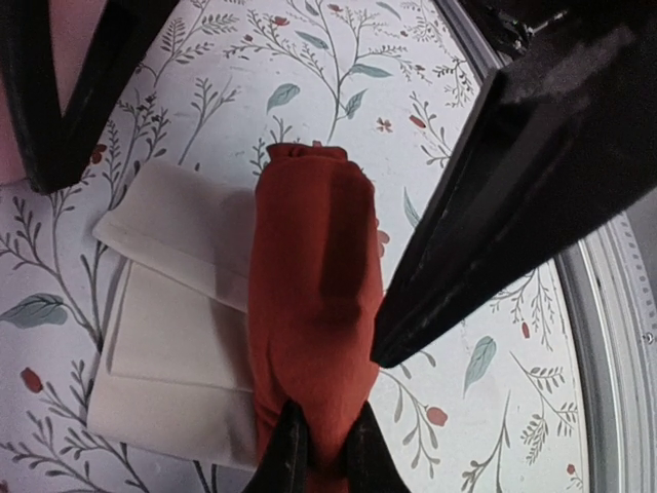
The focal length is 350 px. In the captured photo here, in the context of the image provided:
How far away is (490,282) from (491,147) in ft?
0.133

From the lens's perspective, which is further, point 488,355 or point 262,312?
point 488,355

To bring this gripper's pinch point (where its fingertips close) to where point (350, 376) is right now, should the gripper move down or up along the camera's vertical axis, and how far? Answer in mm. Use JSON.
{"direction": "up", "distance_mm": 19}

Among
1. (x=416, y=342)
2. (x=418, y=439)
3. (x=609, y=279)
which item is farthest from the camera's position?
(x=609, y=279)

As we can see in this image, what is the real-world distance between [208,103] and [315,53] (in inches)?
3.06

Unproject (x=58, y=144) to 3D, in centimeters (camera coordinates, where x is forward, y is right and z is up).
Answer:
(6.9, -6.9, 2.5)

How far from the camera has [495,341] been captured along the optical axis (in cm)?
14.5

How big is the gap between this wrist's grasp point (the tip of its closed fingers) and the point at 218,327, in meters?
0.045

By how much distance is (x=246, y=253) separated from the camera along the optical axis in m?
0.122

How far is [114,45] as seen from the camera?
0.243ft

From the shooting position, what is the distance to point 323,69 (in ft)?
0.597

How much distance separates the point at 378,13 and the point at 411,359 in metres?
0.252

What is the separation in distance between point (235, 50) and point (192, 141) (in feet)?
0.228

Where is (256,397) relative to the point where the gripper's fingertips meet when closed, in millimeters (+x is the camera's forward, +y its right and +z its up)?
(3, -21, 5)

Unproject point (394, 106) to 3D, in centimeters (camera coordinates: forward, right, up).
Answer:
(18.8, 4.0, 7.7)

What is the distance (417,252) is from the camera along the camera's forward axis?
0.249ft

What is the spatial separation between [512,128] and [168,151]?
0.124 meters

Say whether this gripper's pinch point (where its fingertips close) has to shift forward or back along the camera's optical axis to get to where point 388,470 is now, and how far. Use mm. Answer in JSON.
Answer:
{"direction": "back", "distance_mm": 33}

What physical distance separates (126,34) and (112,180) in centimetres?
6.1

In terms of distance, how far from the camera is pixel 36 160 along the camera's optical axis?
0.064 metres

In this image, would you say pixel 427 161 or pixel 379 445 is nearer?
pixel 379 445

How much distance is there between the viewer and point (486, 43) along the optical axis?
28.1 cm

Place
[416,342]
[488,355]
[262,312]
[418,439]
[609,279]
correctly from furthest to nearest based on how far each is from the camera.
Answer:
1. [609,279]
2. [488,355]
3. [418,439]
4. [262,312]
5. [416,342]

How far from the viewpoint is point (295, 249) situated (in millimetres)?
91

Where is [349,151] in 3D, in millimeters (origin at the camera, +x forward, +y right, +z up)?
(161, 11, 42)

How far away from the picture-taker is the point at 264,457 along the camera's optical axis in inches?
2.56

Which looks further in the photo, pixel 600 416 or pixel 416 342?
pixel 600 416
